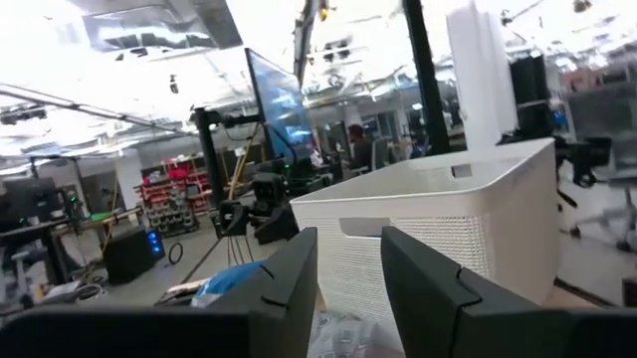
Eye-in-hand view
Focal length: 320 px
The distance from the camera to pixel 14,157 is 4.5 m.
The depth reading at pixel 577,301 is 0.4 m.
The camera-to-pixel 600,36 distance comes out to 3.4 m.
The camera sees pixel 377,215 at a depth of 0.4 m.
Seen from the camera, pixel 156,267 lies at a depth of 4.5 m.
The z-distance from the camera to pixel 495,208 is 0.3 m.
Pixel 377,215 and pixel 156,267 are 4.9 m apart.
